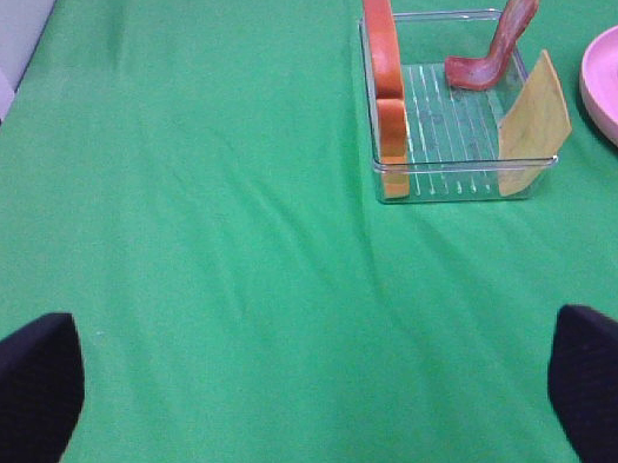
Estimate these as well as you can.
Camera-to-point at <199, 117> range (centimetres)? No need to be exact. Around 52 cm.
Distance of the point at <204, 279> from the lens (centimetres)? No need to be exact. About 42 cm from the camera.
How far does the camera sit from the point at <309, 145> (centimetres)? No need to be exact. Maybe 50 cm.
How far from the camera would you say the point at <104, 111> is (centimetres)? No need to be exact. Roughly 53 cm.
